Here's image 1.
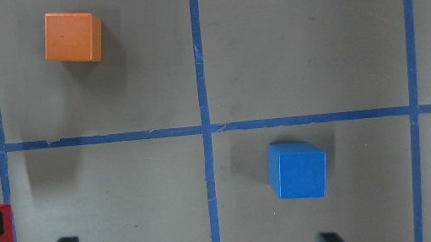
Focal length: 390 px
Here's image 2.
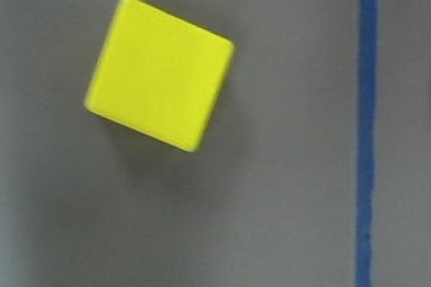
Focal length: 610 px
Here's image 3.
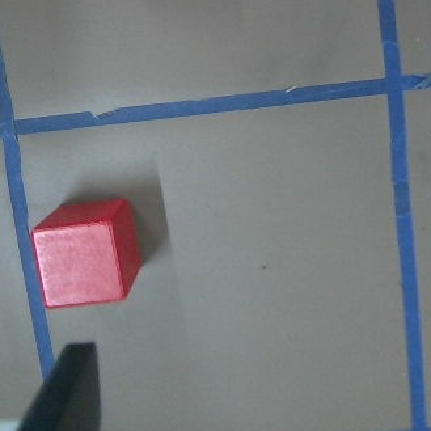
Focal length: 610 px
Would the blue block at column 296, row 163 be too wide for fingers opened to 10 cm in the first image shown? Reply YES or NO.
NO
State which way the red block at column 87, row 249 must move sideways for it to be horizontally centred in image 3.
right
